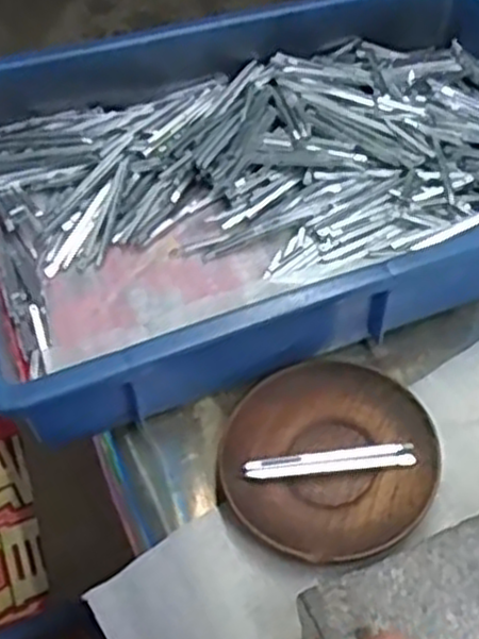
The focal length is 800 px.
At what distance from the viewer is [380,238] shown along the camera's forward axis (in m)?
0.510

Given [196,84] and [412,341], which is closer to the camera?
[412,341]

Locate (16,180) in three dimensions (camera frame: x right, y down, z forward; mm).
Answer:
(-153, -96, 562)

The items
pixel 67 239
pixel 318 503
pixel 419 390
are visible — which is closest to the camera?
pixel 318 503

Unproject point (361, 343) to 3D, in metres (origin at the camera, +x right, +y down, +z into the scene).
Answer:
(0.075, 0.015, 0.490)

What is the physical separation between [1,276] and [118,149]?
0.126 meters

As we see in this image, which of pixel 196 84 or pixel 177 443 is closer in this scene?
pixel 177 443

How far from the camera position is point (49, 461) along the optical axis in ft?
2.455

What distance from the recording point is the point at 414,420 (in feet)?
1.462

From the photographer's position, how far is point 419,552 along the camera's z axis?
349 mm

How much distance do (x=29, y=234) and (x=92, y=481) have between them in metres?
0.267

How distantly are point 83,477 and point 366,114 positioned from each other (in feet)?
1.304

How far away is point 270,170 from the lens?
55.0cm

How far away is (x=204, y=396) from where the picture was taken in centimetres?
46.9

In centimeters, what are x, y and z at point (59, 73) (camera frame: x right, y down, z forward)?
(-12.5, -17.1, 56.1)

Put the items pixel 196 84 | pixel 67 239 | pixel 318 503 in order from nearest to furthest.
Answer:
pixel 318 503 < pixel 67 239 < pixel 196 84

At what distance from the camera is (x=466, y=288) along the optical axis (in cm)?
48.5

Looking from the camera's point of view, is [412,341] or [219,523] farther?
[412,341]

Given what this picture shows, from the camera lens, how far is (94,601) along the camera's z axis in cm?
41.8

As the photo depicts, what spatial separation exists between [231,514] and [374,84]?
1.137 feet

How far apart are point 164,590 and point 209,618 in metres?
0.029

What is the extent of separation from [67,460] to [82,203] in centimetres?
27.8

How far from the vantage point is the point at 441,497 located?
1.349ft
